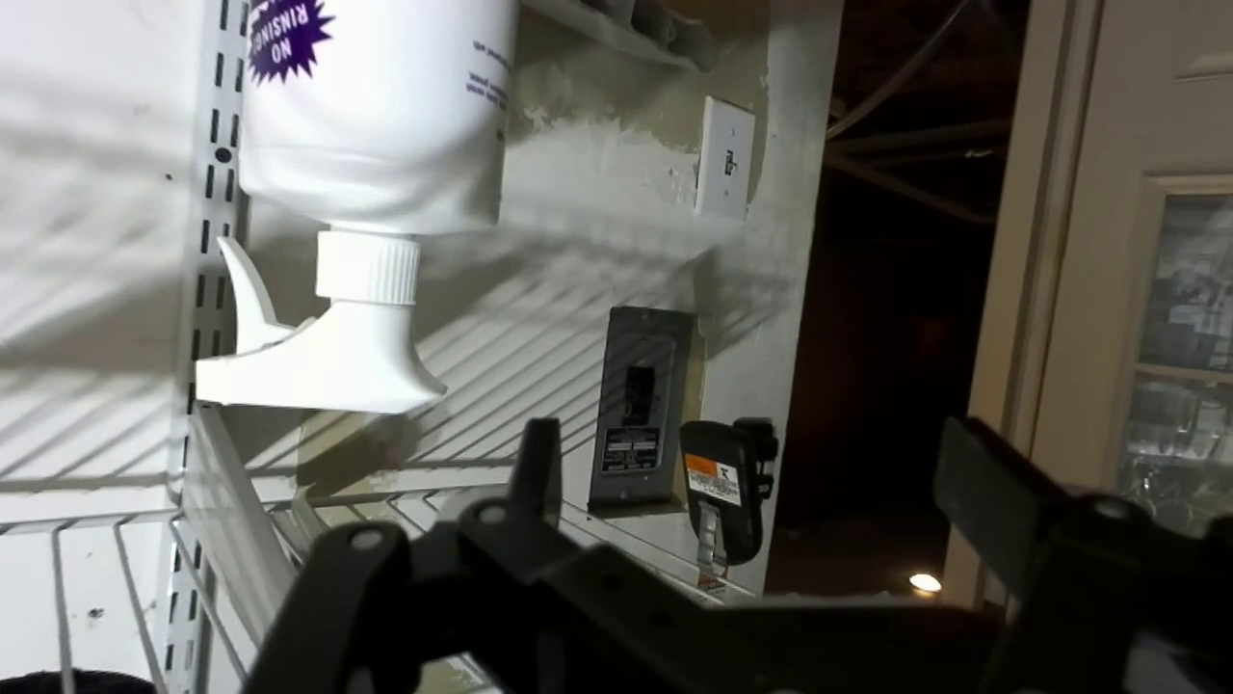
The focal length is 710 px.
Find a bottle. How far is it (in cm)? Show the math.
Location: (379, 75)
Endpoints: (240, 182), (496, 221)
Size in the image = sqrt((496 - 240)^2 + (221 - 182)^2) = 259 px
Actual size: about 7.6 cm
Distance = focal length * actual size / size in the image = 710 * 7.6 / 259 = 20.8 cm
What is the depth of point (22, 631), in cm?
37.2
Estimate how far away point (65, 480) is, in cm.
39.0
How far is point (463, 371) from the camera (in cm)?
53.7
